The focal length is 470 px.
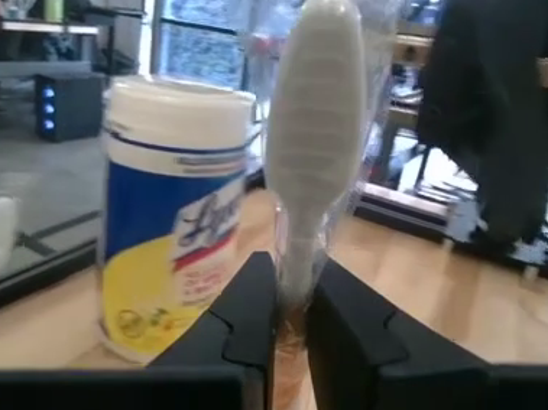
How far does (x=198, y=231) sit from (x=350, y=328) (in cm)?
26.9

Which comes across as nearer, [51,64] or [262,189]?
[262,189]

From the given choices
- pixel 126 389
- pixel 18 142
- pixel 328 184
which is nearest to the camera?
pixel 126 389

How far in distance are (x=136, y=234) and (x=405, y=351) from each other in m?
0.286

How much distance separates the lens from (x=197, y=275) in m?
0.345

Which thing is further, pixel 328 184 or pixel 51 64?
pixel 51 64

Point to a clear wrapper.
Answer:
(315, 84)

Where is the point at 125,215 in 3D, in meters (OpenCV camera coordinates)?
(-0.105, 0.008, 0.324)

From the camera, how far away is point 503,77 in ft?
0.467

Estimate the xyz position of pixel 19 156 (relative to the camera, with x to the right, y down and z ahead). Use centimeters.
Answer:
(-181.3, -34.4, 320.8)

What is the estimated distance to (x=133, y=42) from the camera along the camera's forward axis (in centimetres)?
471.5

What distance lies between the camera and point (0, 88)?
149.32 inches

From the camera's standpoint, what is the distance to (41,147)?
344.4 centimetres

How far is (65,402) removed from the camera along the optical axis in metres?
0.035

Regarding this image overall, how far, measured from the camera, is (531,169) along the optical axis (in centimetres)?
11.4

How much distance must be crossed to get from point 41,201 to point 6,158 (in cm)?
81.6

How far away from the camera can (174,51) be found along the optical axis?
17.528ft

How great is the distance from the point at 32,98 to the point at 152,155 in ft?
14.165
